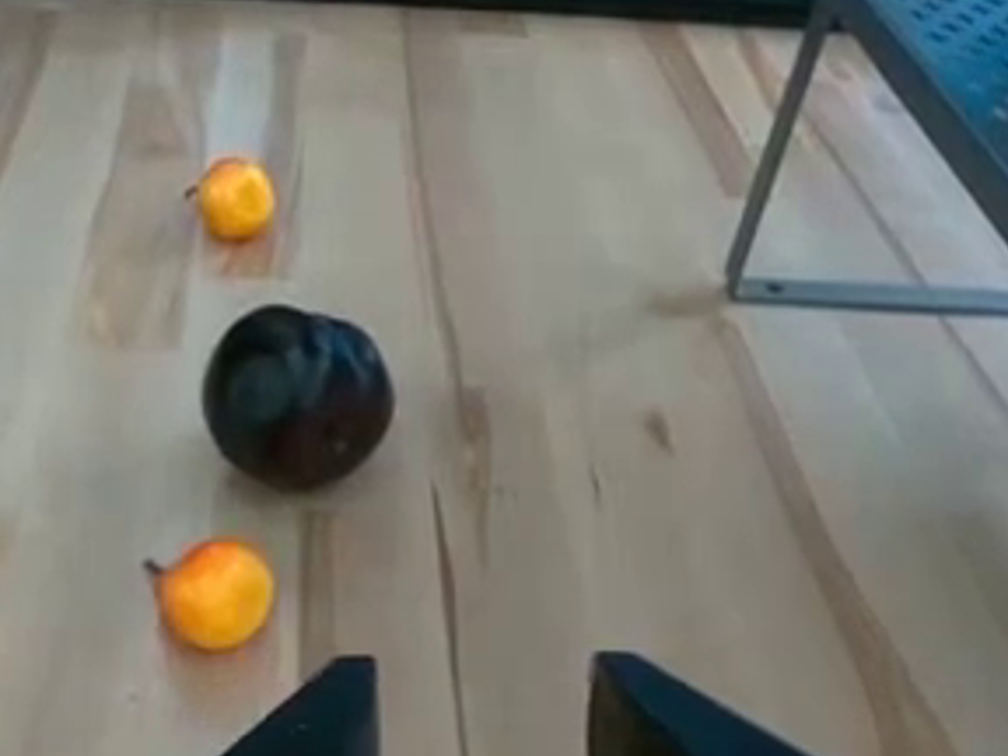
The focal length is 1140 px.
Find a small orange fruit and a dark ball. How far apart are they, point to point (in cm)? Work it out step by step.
Small orange fruit: at (215, 586), depth ≈ 31.5 cm
Dark ball: at (302, 404), depth ≈ 34.2 cm
Offset in the image plane ≈ 5.8 cm
Depth offset = 34.2 - 31.5 = 2.7 cm
Straight-line distance = √(offset in the image plane² + depth offset²) = √(5.8² + 2.7²) = 6.4 cm
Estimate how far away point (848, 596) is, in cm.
36.6
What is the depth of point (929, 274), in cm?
50.7
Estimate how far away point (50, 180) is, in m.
0.506
